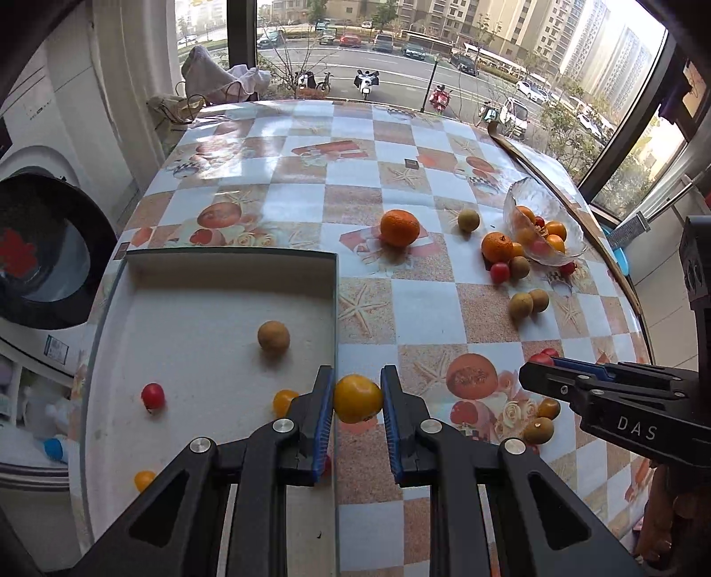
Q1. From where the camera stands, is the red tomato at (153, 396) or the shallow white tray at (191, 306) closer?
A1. The red tomato.

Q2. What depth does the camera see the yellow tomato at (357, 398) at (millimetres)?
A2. Around 103 millimetres.

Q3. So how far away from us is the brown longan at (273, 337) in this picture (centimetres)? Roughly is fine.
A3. Around 19 centimetres.

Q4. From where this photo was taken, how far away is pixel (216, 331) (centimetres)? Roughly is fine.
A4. Around 20 centimetres.

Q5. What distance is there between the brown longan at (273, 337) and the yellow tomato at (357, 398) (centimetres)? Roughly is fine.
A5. Around 10 centimetres.

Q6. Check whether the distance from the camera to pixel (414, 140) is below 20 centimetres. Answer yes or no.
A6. No.

